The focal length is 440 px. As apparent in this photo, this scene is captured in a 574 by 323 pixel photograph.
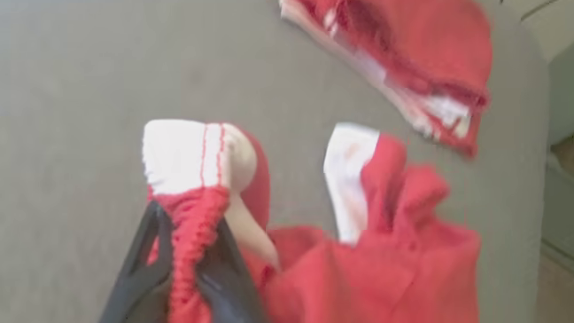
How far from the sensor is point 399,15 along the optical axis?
12.14 inches

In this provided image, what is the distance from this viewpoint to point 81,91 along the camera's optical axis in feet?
0.67

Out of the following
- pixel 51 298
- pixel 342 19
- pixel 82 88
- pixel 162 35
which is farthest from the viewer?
pixel 342 19

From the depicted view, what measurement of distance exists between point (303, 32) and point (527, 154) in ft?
0.58

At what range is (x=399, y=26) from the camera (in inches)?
12.04

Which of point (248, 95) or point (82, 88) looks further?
point (248, 95)

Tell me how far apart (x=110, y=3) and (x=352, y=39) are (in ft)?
0.52

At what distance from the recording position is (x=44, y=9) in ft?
0.71

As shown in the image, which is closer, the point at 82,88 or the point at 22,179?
the point at 22,179

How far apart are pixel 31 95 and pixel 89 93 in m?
0.03

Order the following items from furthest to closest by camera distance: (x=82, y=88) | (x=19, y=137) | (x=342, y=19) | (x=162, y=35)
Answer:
(x=342, y=19) → (x=162, y=35) → (x=82, y=88) → (x=19, y=137)

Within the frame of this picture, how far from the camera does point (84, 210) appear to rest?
0.18m

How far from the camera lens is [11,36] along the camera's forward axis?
0.20m

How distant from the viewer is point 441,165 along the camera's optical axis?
293 millimetres

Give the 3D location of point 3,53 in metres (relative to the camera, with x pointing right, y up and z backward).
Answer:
(-0.143, 0.055, -0.194)

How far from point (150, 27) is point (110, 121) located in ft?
0.24

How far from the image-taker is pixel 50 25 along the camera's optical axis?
21.4 centimetres

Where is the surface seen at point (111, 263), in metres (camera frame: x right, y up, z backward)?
(-0.073, -0.044, -0.175)

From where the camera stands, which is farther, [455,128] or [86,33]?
[455,128]

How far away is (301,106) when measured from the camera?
0.866 ft

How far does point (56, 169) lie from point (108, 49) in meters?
0.08

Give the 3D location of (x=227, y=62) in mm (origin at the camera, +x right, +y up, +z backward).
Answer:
(-35, 59, -255)

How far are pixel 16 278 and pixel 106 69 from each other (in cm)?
11.4
